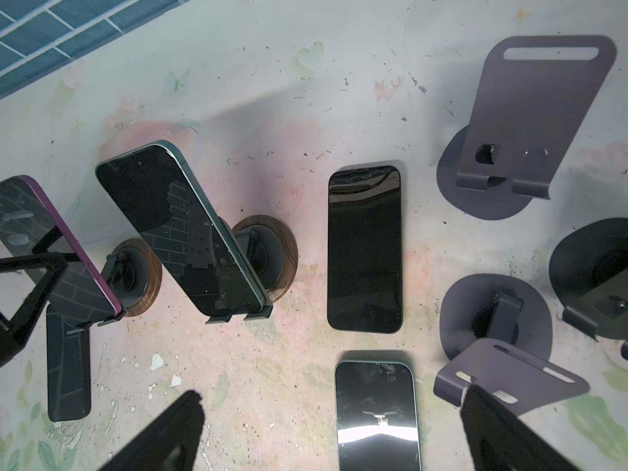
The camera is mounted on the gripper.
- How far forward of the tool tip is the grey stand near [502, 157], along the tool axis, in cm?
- Roughly 12.8 centimeters
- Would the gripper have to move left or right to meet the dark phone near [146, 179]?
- Left
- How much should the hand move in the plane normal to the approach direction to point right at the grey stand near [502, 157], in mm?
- 122 millimeters right, 57 millimeters up
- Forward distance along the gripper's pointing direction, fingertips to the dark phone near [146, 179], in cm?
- Roughly 12.4 centimeters
